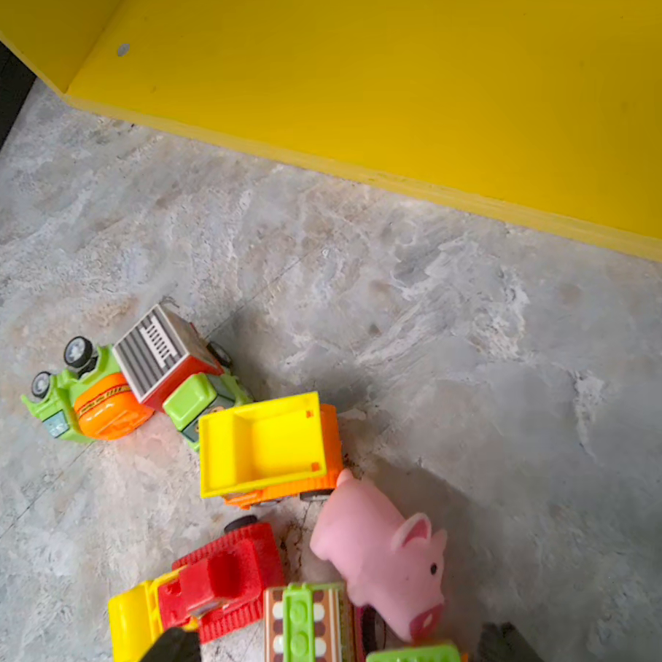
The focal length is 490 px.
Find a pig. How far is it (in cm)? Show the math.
Location: (382, 547)
Opposite edges: (317, 521), (441, 593)
Size in the image = √((441 − 317)² + (593 − 521)²) = 143 px
True size ≈ 3.9 cm
Depth = focal length × true size ÷ size in the image = 490 × 3.9 ÷ 143 = 13.4 cm
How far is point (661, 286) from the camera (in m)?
0.155
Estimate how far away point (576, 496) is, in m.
0.148
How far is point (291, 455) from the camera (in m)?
0.161
